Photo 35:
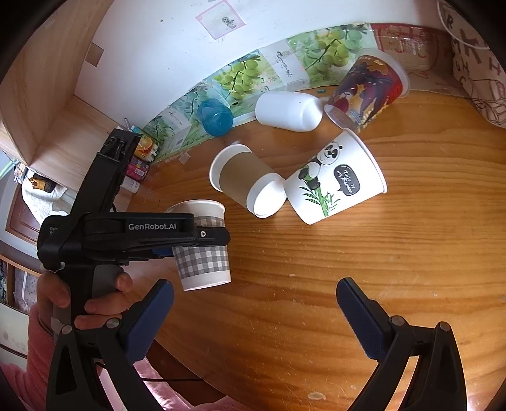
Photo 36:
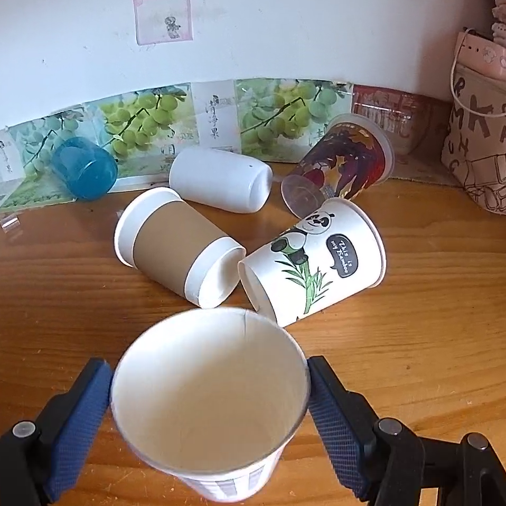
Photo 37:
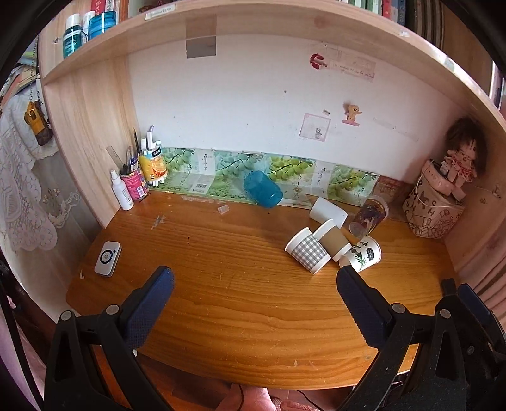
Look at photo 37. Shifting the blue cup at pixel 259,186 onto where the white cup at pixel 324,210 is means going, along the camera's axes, 160 mm to the right, 64 mm down and 52 mm back.
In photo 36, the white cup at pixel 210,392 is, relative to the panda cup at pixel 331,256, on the left.
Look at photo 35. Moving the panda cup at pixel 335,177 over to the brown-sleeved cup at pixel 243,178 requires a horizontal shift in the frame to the left.
